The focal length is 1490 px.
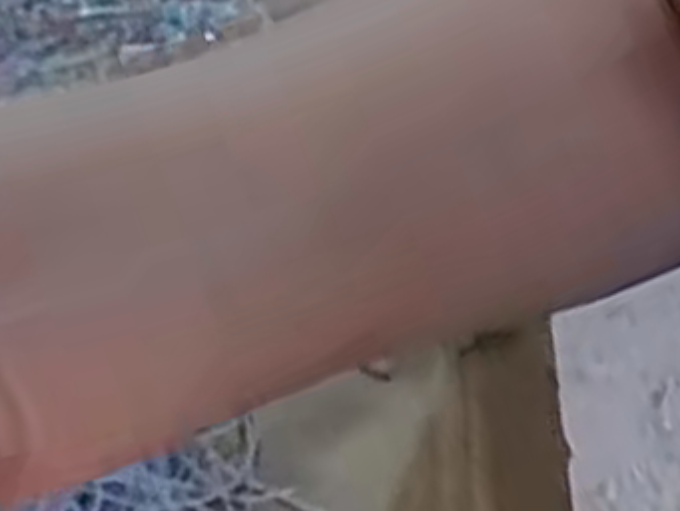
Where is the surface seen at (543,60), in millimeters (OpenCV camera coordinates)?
(42, -41, 308)

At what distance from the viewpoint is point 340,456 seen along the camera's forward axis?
0.36 meters

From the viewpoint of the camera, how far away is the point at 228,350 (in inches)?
10.43

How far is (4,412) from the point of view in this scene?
23.2 centimetres

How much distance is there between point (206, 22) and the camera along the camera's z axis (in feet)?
1.45

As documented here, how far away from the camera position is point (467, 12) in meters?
0.31

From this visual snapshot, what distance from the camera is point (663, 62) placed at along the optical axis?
315 mm

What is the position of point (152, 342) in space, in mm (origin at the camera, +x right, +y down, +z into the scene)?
(-30, 14, 253)

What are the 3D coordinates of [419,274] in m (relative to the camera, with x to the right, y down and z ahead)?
(0.016, 0.004, 0.291)

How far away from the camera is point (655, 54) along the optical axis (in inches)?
12.42

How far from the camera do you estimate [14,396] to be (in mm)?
233

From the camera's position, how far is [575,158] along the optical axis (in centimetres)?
30.1
